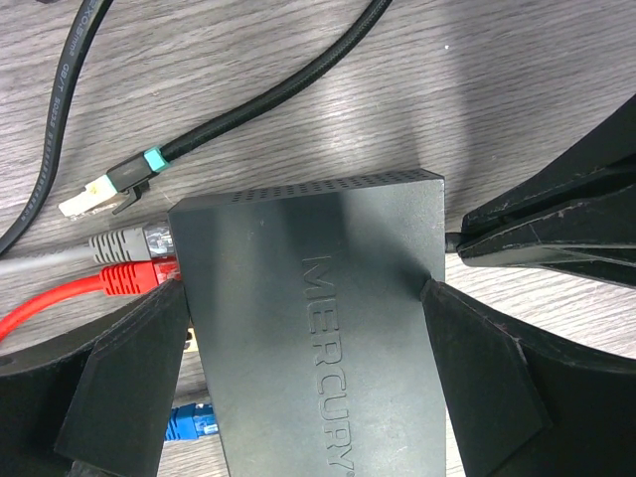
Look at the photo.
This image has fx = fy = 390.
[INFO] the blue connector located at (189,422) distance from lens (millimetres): 169
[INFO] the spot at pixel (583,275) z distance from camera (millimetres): 142
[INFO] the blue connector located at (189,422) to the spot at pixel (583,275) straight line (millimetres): 170
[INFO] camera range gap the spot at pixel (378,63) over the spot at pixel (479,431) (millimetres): 48
